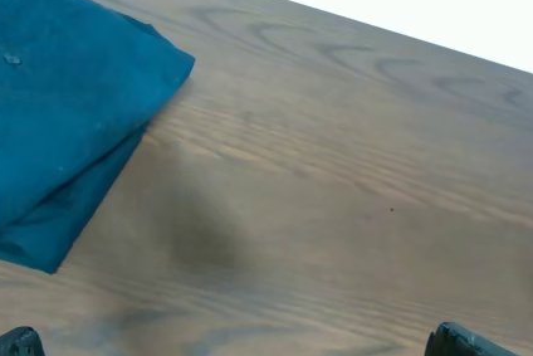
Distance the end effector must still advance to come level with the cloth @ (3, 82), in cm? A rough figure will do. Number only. 31
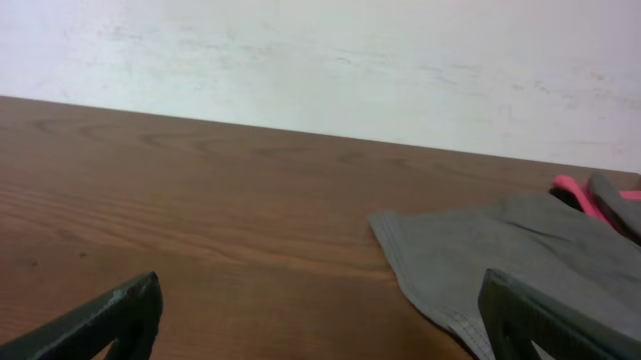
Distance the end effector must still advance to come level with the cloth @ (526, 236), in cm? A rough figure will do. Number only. 24
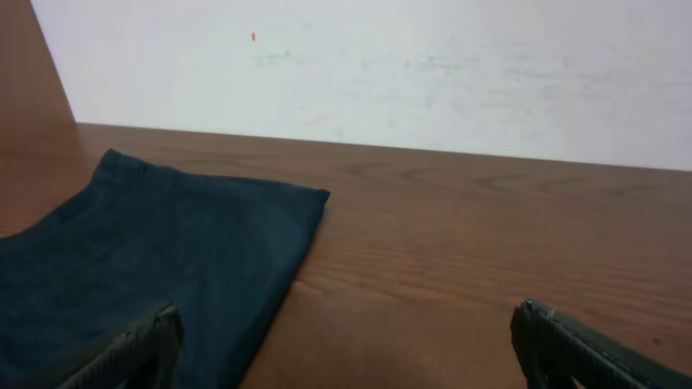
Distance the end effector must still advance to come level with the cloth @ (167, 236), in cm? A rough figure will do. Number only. 21
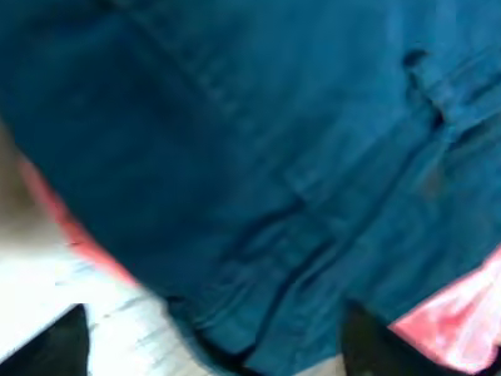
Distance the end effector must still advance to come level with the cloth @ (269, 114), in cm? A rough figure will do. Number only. 6
